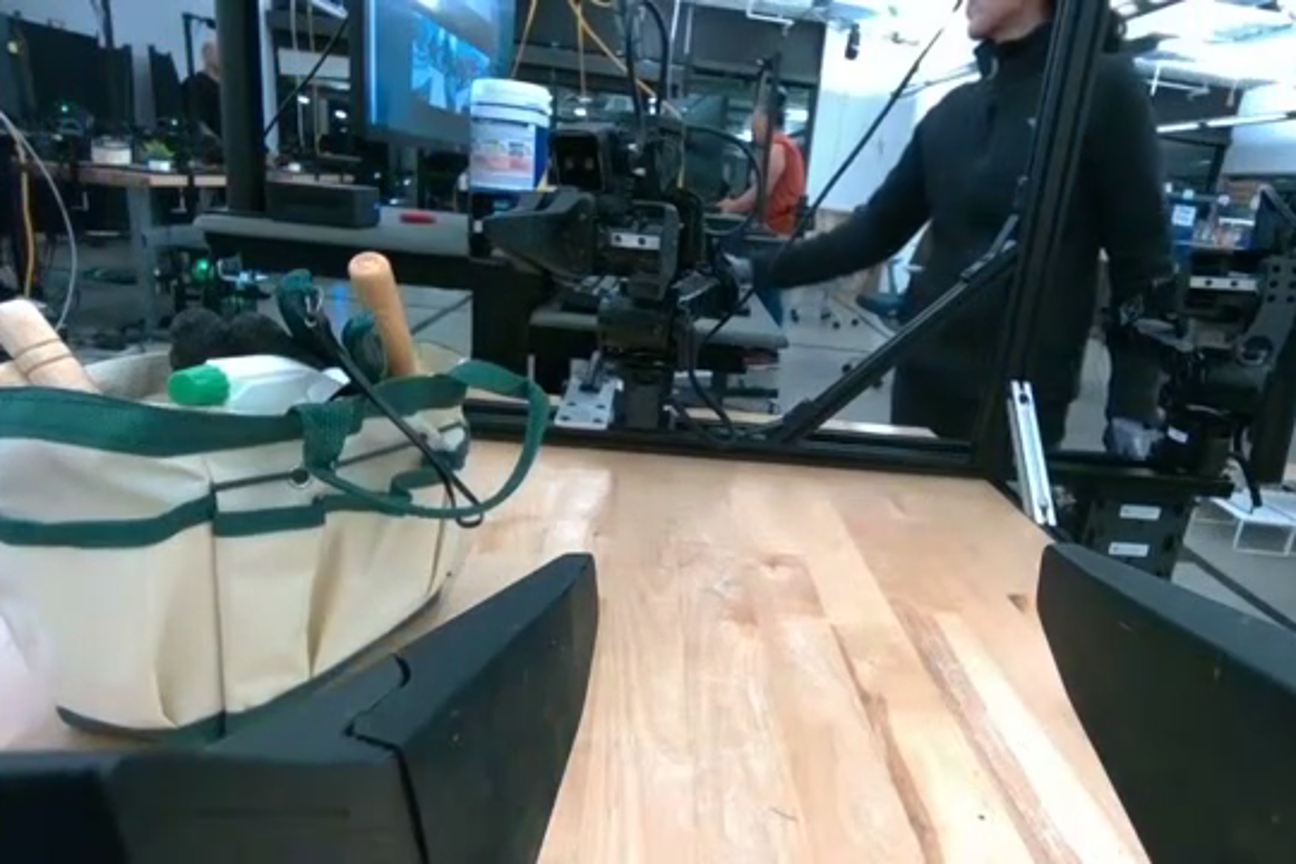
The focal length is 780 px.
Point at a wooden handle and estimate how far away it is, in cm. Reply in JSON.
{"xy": [375, 284], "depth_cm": 32.3}
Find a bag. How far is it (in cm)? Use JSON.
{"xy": [214, 548], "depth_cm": 29.1}
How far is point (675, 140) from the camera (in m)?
0.62
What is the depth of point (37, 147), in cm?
364.0
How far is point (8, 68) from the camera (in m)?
3.54
